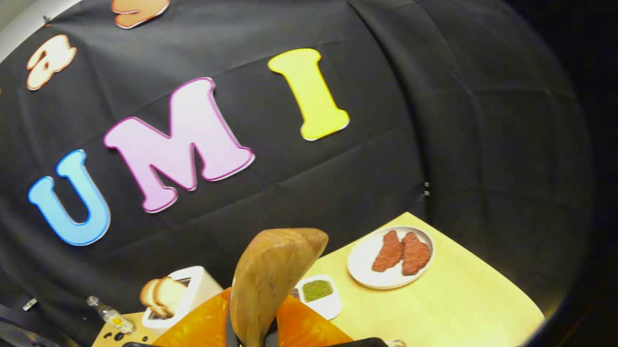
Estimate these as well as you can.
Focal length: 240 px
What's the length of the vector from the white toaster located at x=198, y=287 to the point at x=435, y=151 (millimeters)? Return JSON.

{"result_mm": 914}

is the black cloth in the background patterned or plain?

plain, with some creases

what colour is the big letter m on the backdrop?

the letter m is light pink.

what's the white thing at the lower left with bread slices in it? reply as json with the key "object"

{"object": "toaster"}

